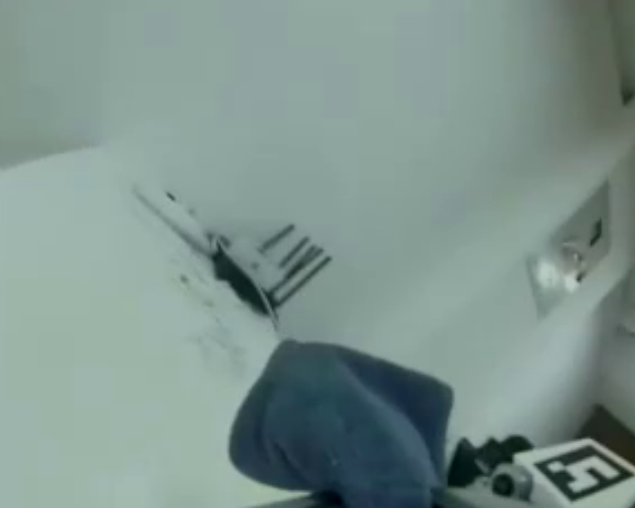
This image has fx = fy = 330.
How far away from the viewer does the surface at 567,210 sit, in metres? Digits only.
1.119
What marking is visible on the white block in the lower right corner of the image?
It bears a black and white square marker pattern resembling a fiducial tag.
How far is the cloth at 342,419 from where the picture was taken, in metres? Digits only.
0.096
What's the distance to the surface at 607,54 from the camera position, in metres? Digits only.
1.110
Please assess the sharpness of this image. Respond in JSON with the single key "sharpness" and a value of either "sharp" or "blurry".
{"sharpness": "blurry"}
Say how far the surface at 567,210 is from the cloth at 342,419. [metres] Digits only.
1.420
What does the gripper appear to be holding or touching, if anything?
A blue cloth
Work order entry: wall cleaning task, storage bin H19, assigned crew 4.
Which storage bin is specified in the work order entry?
Bin H19
